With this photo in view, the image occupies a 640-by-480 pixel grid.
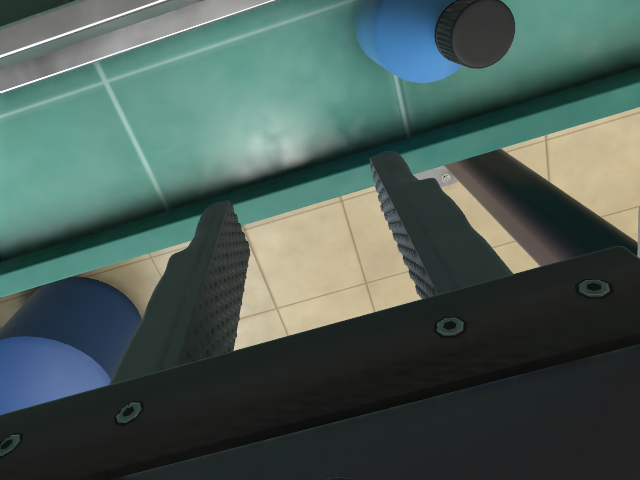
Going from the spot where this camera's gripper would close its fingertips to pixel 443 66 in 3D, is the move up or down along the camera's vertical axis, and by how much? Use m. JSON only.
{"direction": "up", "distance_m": 0.081}

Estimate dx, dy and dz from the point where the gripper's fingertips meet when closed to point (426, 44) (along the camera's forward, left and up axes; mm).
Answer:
(55, -59, 86)

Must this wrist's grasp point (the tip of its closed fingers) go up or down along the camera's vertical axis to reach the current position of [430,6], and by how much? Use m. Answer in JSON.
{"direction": "up", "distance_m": 0.103}

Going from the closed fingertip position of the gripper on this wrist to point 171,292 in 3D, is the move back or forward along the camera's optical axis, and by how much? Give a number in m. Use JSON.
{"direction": "back", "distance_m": 0.059}

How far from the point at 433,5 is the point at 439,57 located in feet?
0.081

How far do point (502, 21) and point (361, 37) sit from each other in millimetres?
151

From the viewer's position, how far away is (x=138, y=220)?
1.364 feet

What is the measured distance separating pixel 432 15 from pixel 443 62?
2.6cm

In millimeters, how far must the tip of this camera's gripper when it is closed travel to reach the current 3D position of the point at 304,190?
196

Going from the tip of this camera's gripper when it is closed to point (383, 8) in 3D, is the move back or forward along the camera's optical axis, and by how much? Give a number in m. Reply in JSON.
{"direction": "forward", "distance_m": 0.079}

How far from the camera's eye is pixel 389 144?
397mm

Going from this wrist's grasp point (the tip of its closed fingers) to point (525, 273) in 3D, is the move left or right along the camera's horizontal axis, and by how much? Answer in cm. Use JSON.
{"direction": "right", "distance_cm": 3.7}

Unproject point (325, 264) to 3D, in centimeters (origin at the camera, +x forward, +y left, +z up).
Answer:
(146.1, -1.7, -7.6)

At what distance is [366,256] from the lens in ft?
4.779

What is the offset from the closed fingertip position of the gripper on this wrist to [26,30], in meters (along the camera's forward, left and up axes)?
(0.060, 0.148, 0.096)

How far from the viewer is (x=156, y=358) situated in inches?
3.98

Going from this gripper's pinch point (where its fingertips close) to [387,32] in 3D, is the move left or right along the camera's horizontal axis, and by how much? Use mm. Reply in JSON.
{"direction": "right", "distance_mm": 43}

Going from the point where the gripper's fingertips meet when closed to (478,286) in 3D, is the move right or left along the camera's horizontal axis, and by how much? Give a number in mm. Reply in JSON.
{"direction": "right", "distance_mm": 30}

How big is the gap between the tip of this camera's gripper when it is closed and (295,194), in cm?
19.7

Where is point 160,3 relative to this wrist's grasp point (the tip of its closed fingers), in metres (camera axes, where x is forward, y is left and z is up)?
(0.059, 0.078, 0.109)
